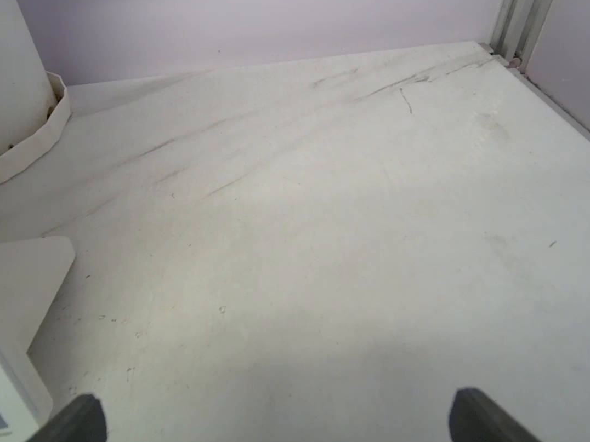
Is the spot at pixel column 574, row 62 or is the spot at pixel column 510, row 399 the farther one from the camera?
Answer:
The spot at pixel column 574, row 62.
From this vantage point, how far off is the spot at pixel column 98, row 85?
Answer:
34.2 cm.
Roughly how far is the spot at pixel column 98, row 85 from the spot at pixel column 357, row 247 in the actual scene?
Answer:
29.4 cm.
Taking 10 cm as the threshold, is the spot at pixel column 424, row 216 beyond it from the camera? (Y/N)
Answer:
Y.
